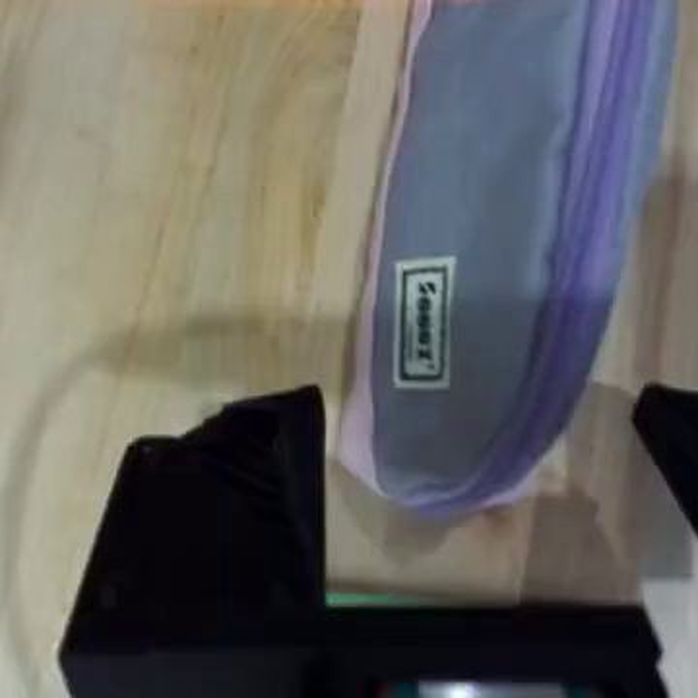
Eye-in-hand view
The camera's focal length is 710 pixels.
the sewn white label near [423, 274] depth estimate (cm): 21.8
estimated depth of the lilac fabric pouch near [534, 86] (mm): 192
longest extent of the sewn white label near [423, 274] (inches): 1.6
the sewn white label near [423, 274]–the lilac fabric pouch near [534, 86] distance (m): 0.061
